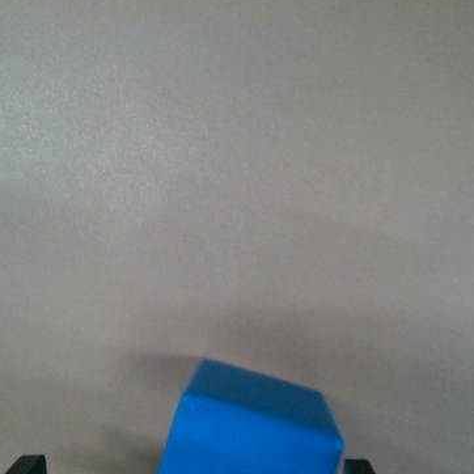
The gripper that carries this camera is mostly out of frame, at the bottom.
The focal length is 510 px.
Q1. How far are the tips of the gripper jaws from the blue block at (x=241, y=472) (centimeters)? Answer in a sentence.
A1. The gap from the gripper tips to the blue block at (x=241, y=472) is around 2.5 centimeters.

